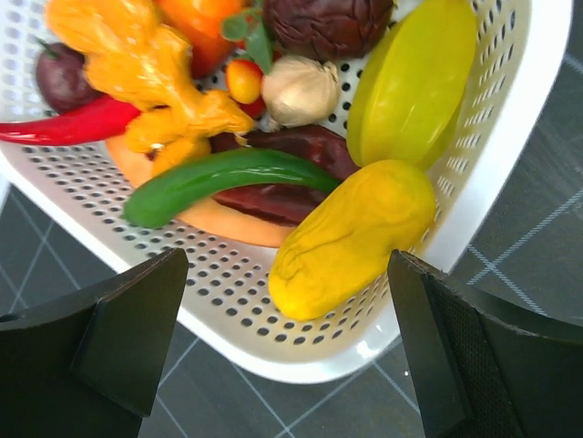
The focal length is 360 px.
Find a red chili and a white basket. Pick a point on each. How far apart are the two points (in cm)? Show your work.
Red chili: pixel (104, 119), depth ≈ 25.7 cm
White basket: pixel (76, 184), depth ≈ 26.8 cm
Gap in the image plane ≈ 5.4 cm
Depth gap = 26.8 - 25.7 = 1.1 cm
Distance = √(gap in the image plane² + depth gap²) = √(5.4² + 1.1²) = 5.5 cm
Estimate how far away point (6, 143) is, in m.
0.271
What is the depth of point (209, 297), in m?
0.217
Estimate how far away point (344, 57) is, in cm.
20.1
